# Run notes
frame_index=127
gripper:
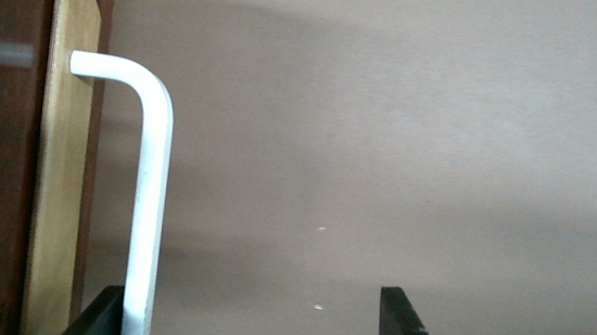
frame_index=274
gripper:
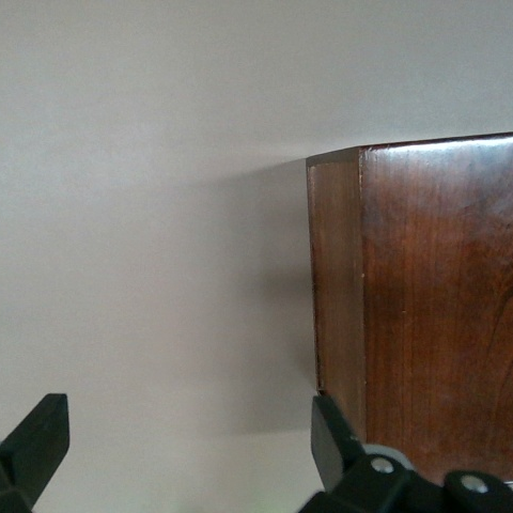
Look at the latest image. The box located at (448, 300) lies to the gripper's right.
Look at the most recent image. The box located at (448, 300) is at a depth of 380 mm.
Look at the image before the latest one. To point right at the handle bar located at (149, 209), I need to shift 30 mm to the left and 47 mm up.
